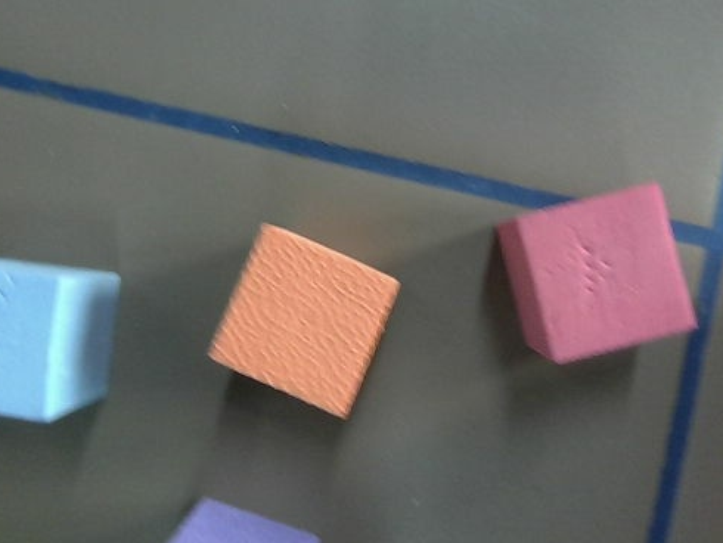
The spot at pixel x=409, y=502 is how far from the camera? (in m)
Answer:
approx. 0.316 m
How far away from the viewer does the spot at pixel x=160, y=468 sit? (in m)
Answer:
approx. 0.329 m
Which one is farther, camera-wise: the spot at pixel x=633, y=325 or the spot at pixel x=413, y=300?
Answer:
the spot at pixel x=413, y=300
I'd like to know which is nearer the camera: the spot at pixel x=16, y=230 or the spot at pixel x=297, y=320.
Answer:
the spot at pixel x=297, y=320
Tell me the distance from the viewpoint to the spot at pixel x=707, y=194. (in m)
Answer:
approx. 0.313 m
Determine the distance from the spot at pixel x=707, y=194 to the spot at pixel x=160, y=468. (in m)
Answer:
approx. 0.288 m
Kindly provide the distance between the spot at pixel x=409, y=502 and the spot at pixel x=297, y=320. (in m)
Answer:
approx. 0.105 m
